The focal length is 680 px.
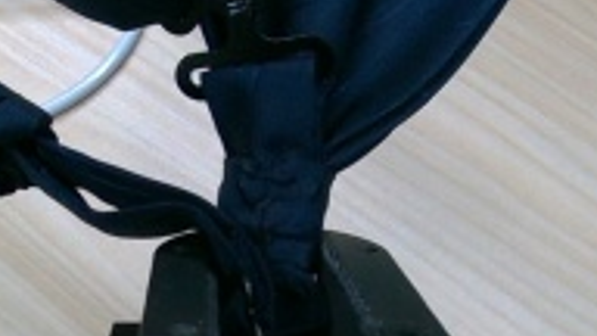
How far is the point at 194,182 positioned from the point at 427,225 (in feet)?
0.277

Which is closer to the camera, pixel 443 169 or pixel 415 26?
pixel 415 26

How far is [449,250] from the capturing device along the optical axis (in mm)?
246

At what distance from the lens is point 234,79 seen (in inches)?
3.48

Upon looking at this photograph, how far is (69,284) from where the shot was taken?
0.216m

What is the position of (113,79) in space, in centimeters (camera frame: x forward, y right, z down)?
(25.0, -6.9, -3.3)

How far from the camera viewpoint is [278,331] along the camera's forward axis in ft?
0.297

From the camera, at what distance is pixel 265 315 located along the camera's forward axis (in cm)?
9.0

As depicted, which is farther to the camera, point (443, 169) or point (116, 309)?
point (443, 169)

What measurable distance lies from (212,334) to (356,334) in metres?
0.017

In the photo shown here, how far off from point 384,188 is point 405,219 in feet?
0.045

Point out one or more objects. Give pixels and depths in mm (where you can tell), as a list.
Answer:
- bow tie [281, 60]
- small hook clasp [219, 60]: 91 mm

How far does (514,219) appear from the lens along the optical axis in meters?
0.255

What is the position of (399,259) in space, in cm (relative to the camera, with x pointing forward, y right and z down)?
(24.1, 3.5, 3.2)

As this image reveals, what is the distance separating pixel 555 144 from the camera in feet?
0.890

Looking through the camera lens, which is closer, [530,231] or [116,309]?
[116,309]

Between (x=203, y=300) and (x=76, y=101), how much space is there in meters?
0.179

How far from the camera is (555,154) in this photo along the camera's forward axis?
10.61 inches
